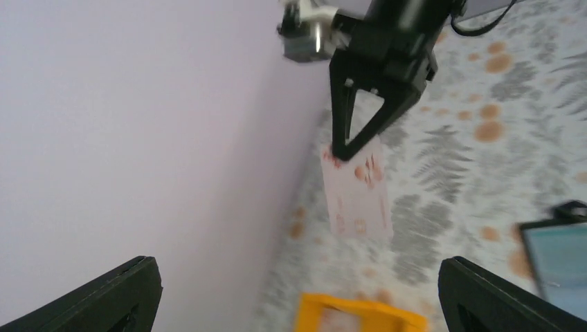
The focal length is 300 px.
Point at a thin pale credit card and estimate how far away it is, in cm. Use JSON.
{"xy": [355, 186], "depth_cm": 25.5}
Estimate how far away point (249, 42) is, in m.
0.62
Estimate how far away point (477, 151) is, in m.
0.49
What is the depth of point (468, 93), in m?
0.55
